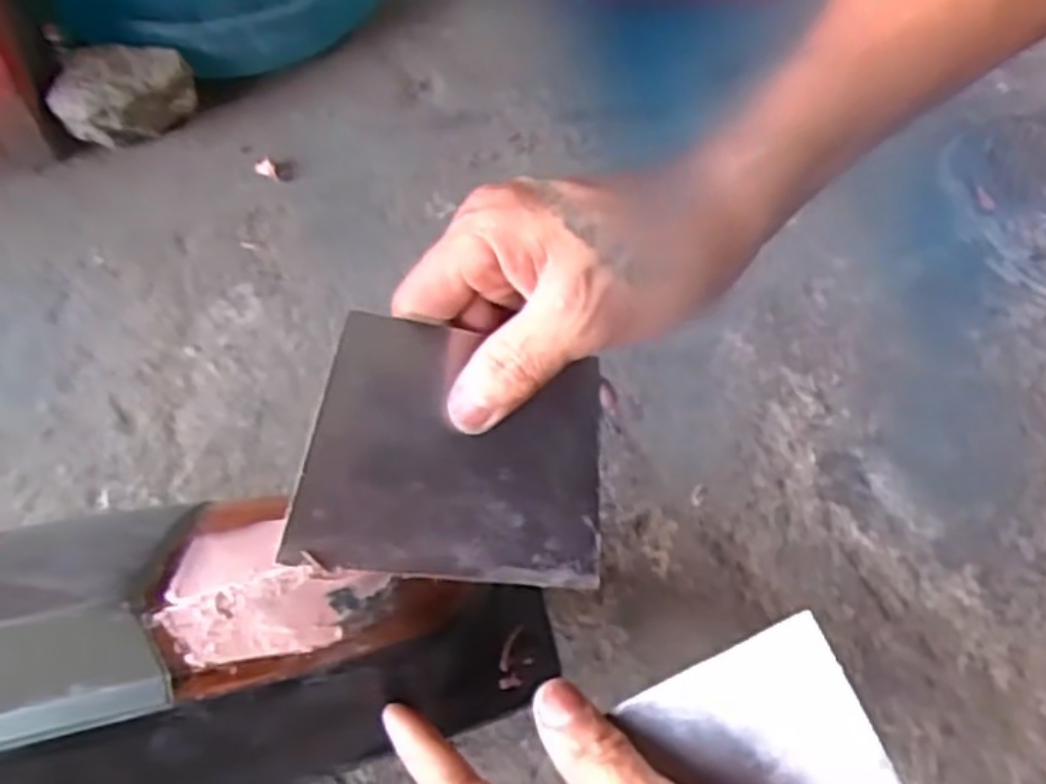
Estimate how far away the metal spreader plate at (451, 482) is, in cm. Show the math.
Opposite edges: (280, 541), (600, 541)
True size ≈ 11.7 cm
Apparent size = 600 - 280 = 320 px
Focal length ≈ 920 px
Distance from the camera = focal length * true size / apparent size = 920 * 11.7 / 320 = 33.6 cm
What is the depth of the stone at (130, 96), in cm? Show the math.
Opposite edges: (45, 97), (198, 97)
True size ≈ 10.0 cm
Apparent size = 198 - 45 = 153 px
Distance from the camera = focal length * true size / apparent size = 920 * 10.0 / 153 = 60.1 cm
